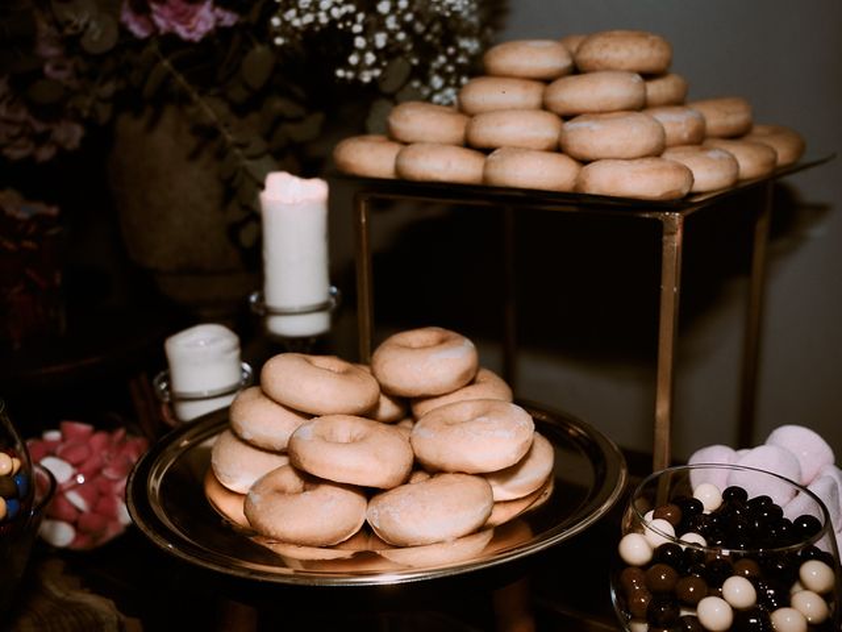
The span of the pink marshmallow near 803,449 from edge to edge is 3.7 cm.
The span of the small white candle near 295,253 from edge to edge is 5.4 cm.
The estimated distance from the glazed donut near 430,510 to the pink marshmallow near 803,449 is 28.3 cm.
